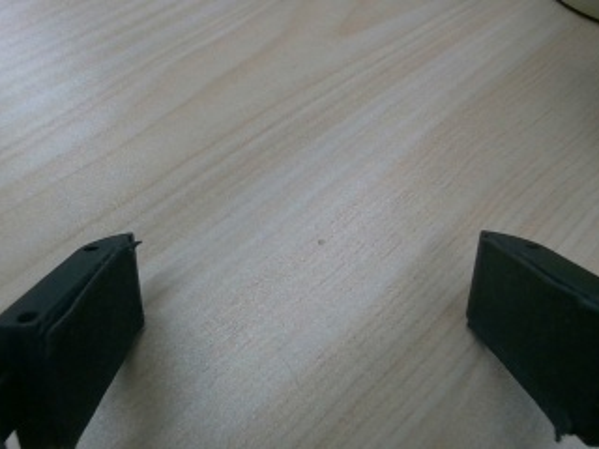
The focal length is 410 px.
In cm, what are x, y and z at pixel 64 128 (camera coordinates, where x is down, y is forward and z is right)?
(-3.1, 12.7, -7.7)

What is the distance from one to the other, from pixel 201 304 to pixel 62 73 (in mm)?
101

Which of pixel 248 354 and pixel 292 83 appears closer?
pixel 248 354

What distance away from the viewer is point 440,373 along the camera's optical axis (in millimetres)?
99

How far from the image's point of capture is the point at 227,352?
0.320 ft

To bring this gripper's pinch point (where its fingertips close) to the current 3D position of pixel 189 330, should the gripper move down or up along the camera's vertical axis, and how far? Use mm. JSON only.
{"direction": "down", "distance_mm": 19}

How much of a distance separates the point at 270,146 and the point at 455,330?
0.243ft

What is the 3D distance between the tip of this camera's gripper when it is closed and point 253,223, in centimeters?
1.7

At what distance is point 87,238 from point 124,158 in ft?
0.094

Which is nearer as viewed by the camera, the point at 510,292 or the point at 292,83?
the point at 510,292

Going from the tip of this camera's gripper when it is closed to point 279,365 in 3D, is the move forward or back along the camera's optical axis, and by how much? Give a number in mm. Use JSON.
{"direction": "back", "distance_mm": 17}

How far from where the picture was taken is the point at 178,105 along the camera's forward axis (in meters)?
0.134

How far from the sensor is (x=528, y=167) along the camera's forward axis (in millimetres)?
130

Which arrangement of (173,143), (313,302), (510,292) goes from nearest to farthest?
(510,292) < (313,302) < (173,143)

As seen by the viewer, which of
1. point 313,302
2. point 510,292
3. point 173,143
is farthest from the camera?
point 173,143

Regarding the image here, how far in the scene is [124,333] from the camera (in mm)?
79

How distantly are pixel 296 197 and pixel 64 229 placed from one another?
67mm

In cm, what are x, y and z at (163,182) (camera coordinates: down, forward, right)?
(-1.3, 11.9, -4.1)

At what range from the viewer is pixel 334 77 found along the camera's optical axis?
0.145 metres

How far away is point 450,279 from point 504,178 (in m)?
0.040

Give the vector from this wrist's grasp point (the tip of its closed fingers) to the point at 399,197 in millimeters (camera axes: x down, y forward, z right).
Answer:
(-16, 8, 27)

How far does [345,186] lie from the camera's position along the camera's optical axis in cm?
12.3

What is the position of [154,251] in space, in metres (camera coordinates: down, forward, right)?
(0.007, 0.109, -0.040)

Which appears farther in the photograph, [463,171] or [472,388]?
[463,171]

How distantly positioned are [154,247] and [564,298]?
93 millimetres

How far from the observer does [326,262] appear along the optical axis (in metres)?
0.110

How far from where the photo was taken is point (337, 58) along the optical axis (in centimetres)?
14.9
